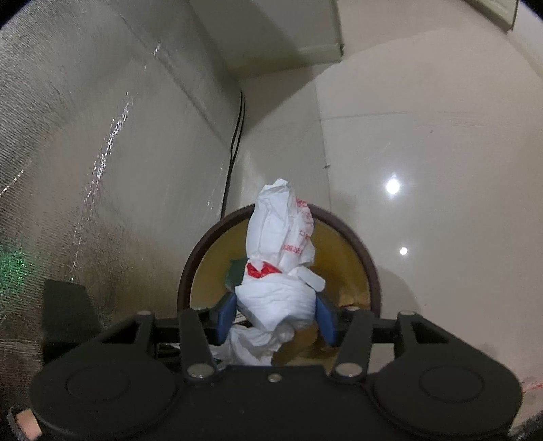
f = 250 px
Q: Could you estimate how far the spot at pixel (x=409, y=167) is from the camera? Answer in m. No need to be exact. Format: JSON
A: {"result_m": 0.54}
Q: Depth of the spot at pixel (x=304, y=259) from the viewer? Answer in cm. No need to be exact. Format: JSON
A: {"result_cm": 15}
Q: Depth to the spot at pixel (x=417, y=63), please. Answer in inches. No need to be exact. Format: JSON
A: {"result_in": 25}
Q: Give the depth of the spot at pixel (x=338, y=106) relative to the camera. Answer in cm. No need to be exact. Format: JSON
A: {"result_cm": 66}
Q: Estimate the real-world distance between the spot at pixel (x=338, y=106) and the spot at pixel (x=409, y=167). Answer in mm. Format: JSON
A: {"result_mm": 283}
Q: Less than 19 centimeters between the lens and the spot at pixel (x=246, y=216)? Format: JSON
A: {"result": false}
